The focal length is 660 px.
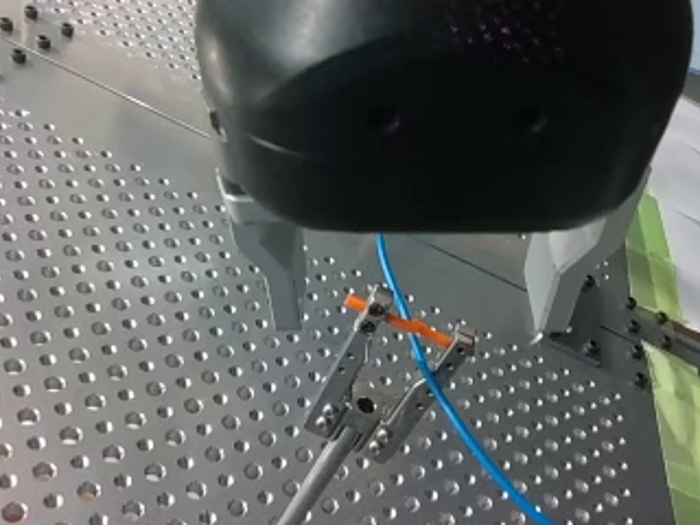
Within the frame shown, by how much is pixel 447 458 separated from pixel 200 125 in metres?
0.303

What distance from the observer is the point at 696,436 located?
453 mm

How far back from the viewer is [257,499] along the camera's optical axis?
307 millimetres

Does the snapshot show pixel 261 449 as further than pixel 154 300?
No

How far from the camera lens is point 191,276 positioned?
39.4 centimetres

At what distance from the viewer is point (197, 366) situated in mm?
348

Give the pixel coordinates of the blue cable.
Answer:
(414,351)

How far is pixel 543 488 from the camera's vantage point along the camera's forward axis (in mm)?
371

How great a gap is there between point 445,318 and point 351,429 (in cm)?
24.5

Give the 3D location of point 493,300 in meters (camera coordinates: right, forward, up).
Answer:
(0.105, 0.482, -0.028)

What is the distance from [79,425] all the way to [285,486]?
9.8 cm

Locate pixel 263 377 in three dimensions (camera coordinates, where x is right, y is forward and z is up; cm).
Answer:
(-4.6, 35.7, -6.2)

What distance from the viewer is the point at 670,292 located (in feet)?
1.921

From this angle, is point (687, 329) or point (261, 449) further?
point (687, 329)

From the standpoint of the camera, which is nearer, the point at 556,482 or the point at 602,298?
the point at 556,482

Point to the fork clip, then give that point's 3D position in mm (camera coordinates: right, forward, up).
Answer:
(368, 405), at (6, 213, -46)

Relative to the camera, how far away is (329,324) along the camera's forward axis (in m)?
0.404

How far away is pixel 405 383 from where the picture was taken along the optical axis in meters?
0.390

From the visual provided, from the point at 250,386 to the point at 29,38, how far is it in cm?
33.3
